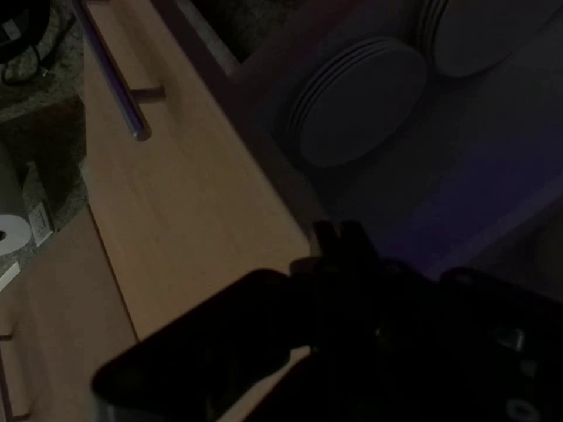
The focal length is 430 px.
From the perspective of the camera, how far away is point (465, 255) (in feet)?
1.568

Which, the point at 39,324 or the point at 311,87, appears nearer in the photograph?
the point at 311,87

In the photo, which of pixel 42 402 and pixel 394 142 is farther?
pixel 394 142

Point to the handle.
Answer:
(112, 70)

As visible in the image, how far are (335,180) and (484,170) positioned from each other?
9.06 inches

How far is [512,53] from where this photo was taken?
2.303ft

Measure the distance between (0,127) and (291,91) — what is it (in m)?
0.889

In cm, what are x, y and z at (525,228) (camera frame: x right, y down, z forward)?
(26.8, 1.9, 48.6)

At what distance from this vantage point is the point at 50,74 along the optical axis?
3.402 feet

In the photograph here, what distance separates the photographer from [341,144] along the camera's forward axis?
0.667 metres

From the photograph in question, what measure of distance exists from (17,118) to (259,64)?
82.6cm

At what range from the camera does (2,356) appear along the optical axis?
0.634 metres

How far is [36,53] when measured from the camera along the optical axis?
0.977 m

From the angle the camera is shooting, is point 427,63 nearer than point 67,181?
Yes

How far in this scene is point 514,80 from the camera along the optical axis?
27.22 inches

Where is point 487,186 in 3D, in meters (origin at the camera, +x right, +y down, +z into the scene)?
(0.312, -0.038, 0.666)

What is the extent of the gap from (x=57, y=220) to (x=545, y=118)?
1088 millimetres

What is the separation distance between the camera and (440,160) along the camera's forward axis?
70.7cm
